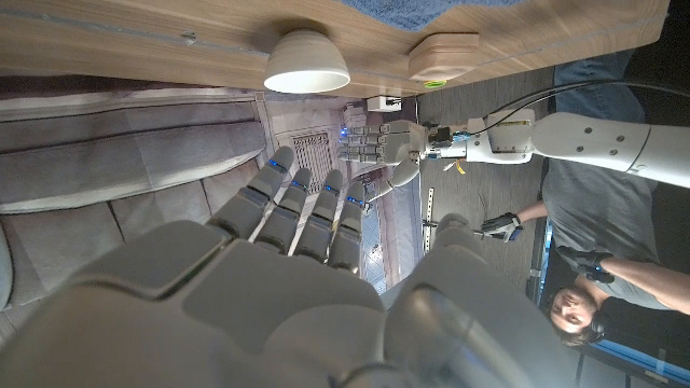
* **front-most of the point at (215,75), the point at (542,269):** The point at (215,75)
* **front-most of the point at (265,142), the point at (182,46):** The point at (182,46)
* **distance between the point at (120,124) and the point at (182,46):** 27 cm
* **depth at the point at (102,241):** 53 cm
